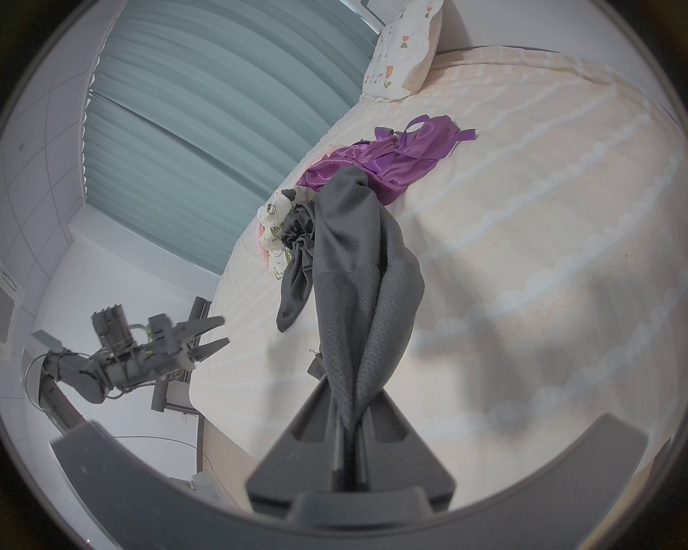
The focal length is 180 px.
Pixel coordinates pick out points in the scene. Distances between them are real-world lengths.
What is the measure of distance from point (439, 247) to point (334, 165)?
257mm

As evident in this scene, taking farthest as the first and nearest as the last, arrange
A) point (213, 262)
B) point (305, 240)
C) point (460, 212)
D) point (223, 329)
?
point (213, 262)
point (223, 329)
point (305, 240)
point (460, 212)

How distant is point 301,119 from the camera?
3.710 feet

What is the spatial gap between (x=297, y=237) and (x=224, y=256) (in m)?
2.534

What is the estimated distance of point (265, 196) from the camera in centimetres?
165.9

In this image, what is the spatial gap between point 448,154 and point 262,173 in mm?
1700

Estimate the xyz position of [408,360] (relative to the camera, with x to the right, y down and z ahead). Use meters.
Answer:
(0.060, 0.078, 0.155)

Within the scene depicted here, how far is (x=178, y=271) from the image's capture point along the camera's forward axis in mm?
2146

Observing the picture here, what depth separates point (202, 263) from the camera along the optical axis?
2.405m

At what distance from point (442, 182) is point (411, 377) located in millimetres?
232

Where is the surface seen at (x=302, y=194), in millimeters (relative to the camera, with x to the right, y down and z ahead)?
(-95, -186, 402)

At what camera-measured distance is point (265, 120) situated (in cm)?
110.1

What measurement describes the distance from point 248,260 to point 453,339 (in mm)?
899

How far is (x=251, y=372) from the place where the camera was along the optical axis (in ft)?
1.207

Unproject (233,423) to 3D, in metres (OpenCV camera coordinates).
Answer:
(-0.272, 0.365, 0.341)

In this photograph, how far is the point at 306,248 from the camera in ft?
1.087

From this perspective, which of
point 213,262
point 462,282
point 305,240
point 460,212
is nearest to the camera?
point 462,282

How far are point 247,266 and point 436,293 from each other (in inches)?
32.42

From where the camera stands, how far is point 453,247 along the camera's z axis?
16.8 cm

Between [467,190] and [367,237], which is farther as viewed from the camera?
[467,190]

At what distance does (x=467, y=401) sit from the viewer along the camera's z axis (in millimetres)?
106

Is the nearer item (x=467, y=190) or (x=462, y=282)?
(x=462, y=282)

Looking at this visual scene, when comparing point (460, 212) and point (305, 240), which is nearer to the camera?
point (460, 212)
